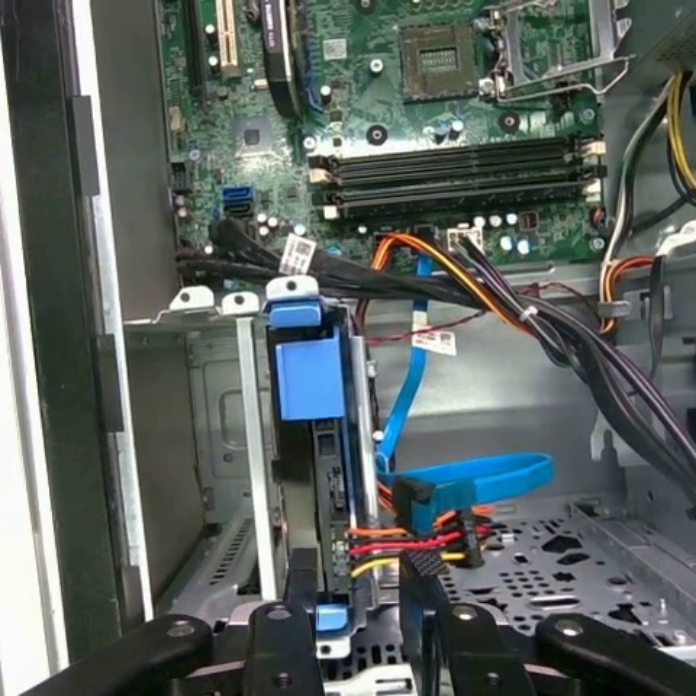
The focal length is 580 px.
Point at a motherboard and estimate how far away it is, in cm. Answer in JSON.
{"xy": [342, 123], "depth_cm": 32.7}
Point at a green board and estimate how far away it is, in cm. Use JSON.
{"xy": [354, 35], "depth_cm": 32.6}
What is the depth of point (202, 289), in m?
0.191
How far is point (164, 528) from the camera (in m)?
0.262
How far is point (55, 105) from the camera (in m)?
0.176
